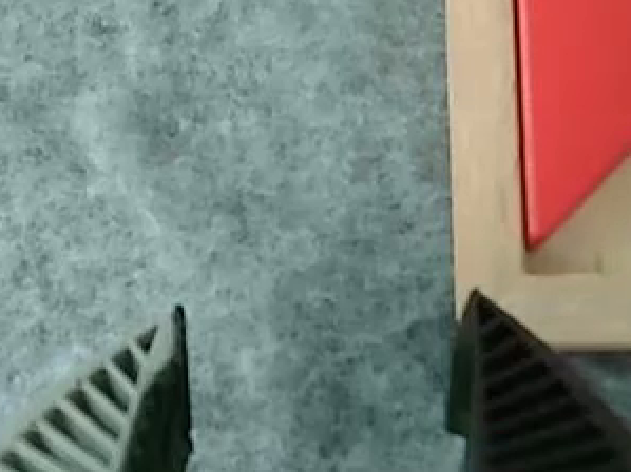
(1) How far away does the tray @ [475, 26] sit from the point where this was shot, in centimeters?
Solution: 14.0 centimeters
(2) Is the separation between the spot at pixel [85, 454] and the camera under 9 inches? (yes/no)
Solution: yes
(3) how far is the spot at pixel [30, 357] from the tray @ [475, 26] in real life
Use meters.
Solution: 0.088 meters
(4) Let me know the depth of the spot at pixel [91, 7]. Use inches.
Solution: 6.4 inches
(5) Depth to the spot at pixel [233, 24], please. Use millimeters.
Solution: 158 millimeters
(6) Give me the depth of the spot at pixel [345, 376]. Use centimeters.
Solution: 14.6 centimeters
